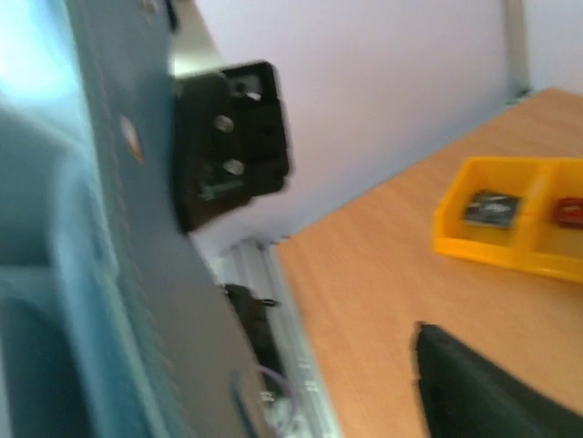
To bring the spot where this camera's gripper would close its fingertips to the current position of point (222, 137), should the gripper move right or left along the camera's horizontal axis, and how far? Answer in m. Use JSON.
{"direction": "left", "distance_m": 0.033}

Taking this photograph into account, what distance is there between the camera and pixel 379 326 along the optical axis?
554 mm

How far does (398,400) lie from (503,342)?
15.4 centimetres

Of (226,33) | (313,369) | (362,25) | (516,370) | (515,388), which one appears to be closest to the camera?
(515,388)

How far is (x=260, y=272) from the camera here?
0.768 metres

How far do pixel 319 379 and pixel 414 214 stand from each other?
34.9 centimetres

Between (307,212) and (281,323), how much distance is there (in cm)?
31.5

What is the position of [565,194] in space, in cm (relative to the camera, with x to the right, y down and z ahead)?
(42.7, -3.3, 54.8)

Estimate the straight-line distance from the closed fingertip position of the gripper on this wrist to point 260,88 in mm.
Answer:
136

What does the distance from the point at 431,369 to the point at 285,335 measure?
0.561 meters

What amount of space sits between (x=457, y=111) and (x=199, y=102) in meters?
0.834

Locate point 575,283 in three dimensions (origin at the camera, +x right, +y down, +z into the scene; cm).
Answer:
(37.8, 8.8, 46.8)

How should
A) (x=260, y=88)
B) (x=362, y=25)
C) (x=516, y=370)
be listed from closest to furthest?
(x=260, y=88) < (x=516, y=370) < (x=362, y=25)

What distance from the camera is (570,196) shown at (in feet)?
1.790

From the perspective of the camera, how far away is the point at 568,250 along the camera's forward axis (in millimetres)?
499

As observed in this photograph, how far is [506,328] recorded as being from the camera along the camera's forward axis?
18.35 inches

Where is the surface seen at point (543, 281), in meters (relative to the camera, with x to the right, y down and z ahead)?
(0.350, 0.090, 0.487)

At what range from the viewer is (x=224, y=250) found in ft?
2.874

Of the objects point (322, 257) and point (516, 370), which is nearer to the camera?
point (516, 370)

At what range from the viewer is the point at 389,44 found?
27.88 inches

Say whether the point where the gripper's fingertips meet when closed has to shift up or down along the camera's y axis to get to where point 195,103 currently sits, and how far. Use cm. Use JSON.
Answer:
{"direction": "up", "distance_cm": 7.9}

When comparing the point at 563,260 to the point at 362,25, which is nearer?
the point at 563,260

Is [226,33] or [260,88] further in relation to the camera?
[226,33]

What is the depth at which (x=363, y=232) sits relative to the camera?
2.347 ft

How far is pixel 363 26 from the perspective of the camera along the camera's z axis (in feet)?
2.223

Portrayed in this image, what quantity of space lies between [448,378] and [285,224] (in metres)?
0.802

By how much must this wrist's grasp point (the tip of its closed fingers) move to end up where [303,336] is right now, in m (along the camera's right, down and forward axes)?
(0.024, 0.169, 0.511)
